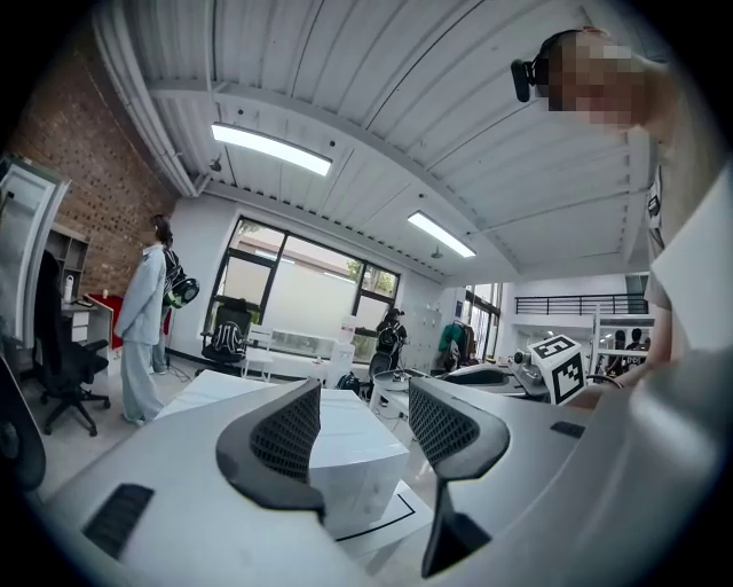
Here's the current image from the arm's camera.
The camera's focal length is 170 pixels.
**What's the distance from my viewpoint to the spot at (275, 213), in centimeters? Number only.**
270.7

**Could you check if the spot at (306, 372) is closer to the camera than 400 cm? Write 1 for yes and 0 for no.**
1

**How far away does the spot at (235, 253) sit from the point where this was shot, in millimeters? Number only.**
2622

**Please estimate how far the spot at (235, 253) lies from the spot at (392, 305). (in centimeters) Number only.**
343.7

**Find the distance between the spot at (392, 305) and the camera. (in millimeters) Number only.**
4058

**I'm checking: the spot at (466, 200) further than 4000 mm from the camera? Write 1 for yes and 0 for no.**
0

